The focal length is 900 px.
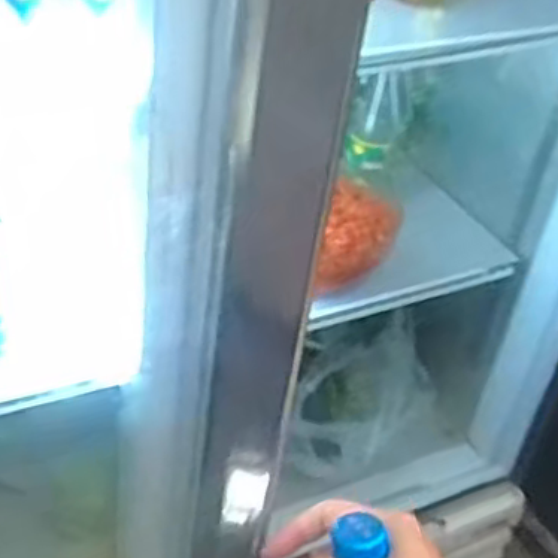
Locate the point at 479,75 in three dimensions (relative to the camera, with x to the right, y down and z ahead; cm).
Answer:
(27.2, -27.7, 123.0)

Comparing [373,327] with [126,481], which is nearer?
[126,481]

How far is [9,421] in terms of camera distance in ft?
3.931

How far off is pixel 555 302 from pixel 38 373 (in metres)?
0.690

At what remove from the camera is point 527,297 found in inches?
50.43

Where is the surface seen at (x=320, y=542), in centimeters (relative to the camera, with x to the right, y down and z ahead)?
(2.2, 14.0, 48.9)

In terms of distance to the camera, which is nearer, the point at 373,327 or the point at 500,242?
the point at 500,242

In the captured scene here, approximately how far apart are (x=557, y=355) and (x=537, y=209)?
212 millimetres

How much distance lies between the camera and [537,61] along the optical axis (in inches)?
45.04

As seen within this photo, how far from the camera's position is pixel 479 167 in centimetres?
128.5

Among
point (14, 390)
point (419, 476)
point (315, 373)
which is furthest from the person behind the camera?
point (419, 476)

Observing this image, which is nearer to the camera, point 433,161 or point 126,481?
point 126,481

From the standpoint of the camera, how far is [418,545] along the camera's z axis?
47.3 cm

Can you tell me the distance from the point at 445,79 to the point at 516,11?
168mm

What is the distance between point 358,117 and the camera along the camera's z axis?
1199mm

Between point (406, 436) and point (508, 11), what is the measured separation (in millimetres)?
676

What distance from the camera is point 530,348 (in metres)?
1.312

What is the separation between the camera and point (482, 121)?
125.2cm

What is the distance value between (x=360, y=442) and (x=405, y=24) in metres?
0.591

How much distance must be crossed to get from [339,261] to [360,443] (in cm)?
36.0

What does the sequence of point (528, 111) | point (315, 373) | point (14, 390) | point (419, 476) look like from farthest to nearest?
point (419, 476) → point (315, 373) → point (528, 111) → point (14, 390)

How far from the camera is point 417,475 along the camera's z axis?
56.38 inches

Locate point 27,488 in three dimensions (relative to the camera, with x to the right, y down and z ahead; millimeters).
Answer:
(-338, 282, 1209)
